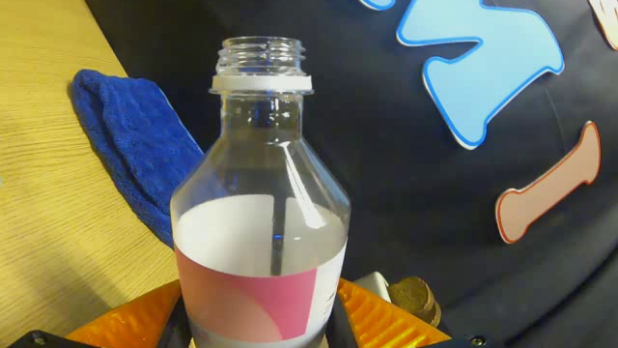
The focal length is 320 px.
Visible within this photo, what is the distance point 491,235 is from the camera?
18.10 inches

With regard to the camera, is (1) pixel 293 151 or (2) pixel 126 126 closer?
(1) pixel 293 151

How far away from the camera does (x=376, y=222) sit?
439 millimetres

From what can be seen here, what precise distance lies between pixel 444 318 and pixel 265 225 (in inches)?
24.38

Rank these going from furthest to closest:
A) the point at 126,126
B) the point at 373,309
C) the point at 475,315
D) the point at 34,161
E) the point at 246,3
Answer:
the point at 475,315, the point at 246,3, the point at 126,126, the point at 34,161, the point at 373,309

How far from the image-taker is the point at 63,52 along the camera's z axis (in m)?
0.284

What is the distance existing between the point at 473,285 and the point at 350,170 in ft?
1.251

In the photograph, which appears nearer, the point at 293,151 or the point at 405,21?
the point at 293,151

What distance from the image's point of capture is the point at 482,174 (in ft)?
1.373

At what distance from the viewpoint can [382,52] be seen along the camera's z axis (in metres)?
0.354

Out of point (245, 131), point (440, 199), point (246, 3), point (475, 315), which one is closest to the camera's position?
point (245, 131)

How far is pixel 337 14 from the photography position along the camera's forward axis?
337mm

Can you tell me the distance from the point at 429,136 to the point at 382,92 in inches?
3.74

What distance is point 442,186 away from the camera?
42.1 centimetres

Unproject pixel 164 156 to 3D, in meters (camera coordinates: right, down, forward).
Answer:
(-0.176, -0.023, 0.344)

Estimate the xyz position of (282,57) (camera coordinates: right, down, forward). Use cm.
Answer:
(-0.7, -3.6, 7.9)

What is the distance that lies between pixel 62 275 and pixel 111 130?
177 mm

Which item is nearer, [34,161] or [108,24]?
[34,161]

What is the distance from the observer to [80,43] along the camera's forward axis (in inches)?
12.97

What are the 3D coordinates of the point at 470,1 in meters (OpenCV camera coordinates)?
(0.253, -0.271, 0.332)

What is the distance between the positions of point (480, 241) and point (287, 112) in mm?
512

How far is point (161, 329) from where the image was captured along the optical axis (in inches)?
3.42

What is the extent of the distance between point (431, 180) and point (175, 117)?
0.373m
